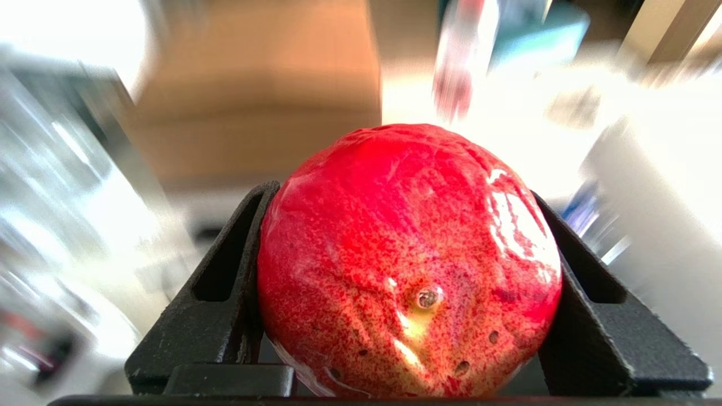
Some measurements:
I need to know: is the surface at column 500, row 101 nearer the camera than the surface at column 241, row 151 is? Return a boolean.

false

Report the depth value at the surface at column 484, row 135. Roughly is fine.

About 57 centimetres.

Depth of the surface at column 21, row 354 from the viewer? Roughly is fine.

The camera is 34 centimetres from the surface at column 21, row 354.

